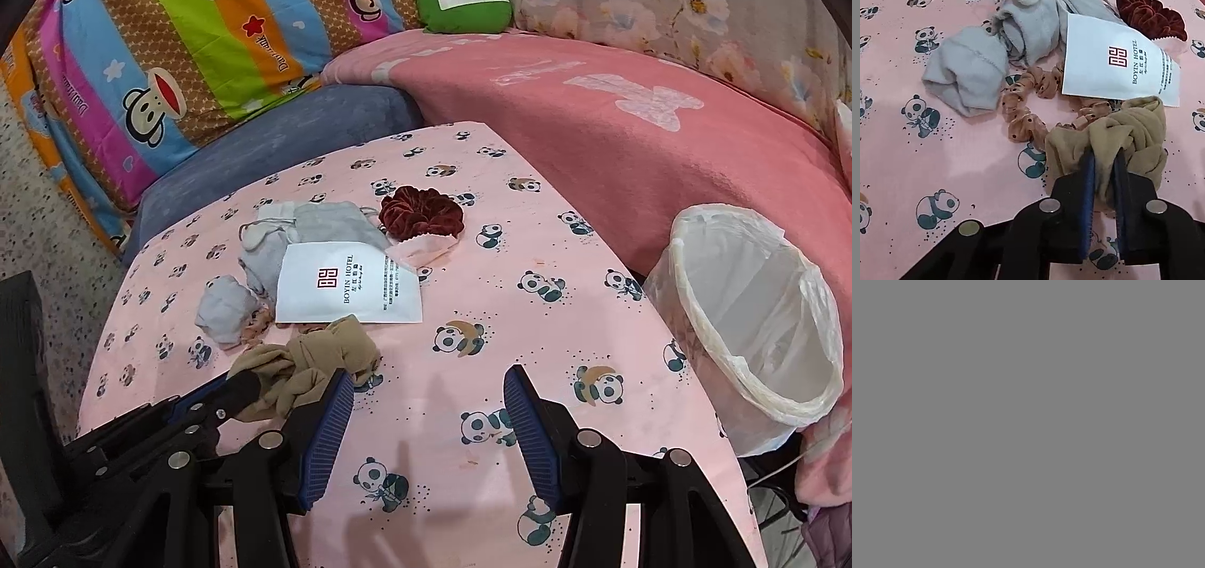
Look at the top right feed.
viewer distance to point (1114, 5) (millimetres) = 266
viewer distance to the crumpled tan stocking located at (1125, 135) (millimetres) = 133
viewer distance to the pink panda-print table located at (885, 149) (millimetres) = 176
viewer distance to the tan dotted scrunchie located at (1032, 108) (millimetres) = 197
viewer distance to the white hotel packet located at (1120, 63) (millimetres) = 182
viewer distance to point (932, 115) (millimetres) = 190
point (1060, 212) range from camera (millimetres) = 81
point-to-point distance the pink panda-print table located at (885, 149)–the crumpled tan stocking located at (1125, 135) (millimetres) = 165
